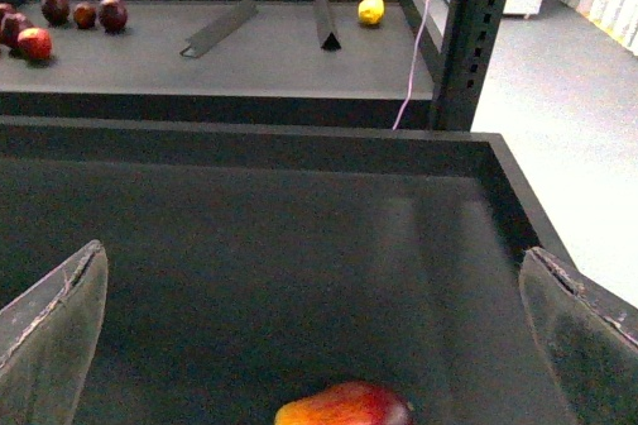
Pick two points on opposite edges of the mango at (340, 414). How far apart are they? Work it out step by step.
Real span ≈ 12.1 cm
Edges: (276, 414), (411, 414)
Span in the image = 411 − 276 = 135 px
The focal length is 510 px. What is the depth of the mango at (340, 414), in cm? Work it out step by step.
Distance from the camera = focal length × real span ÷ span in the image = 510 × 12.1 ÷ 135 = 45.7 cm
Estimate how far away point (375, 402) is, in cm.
44.6
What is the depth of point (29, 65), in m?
1.14
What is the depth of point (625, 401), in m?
0.07
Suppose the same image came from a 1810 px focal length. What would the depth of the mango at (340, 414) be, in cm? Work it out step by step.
Distance from the camera = focal length × real span ÷ span in the image = 1810 × 12.1 ÷ 135 = 162.2 cm
